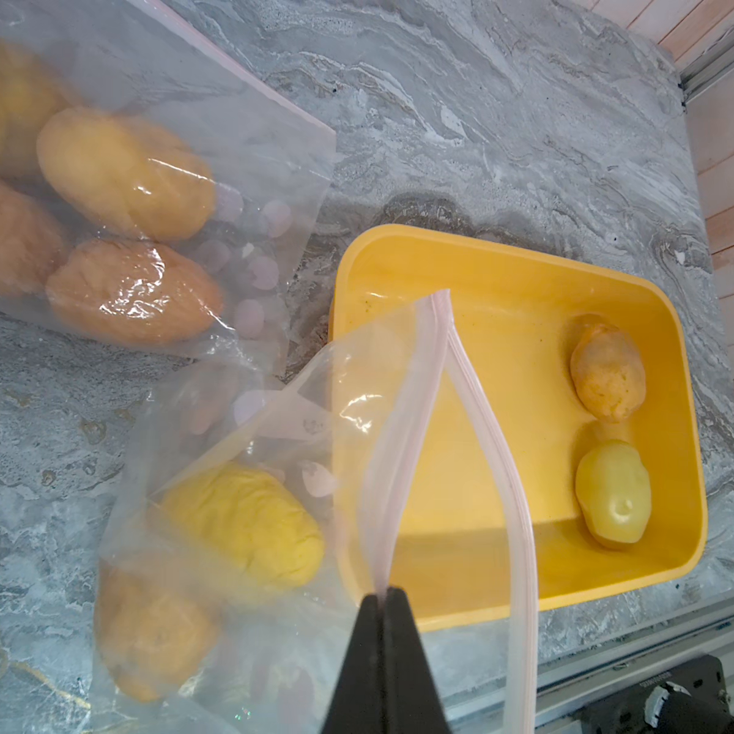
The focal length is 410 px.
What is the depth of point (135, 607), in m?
0.211
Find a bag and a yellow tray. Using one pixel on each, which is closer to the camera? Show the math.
Bag: pixel (74, 174), depth ≈ 20.5 cm
Yellow tray: pixel (523, 296), depth ≈ 39.1 cm
Depths: 20.5 < 39.1
Answer: bag
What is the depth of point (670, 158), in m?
0.563
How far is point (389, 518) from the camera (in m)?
0.099
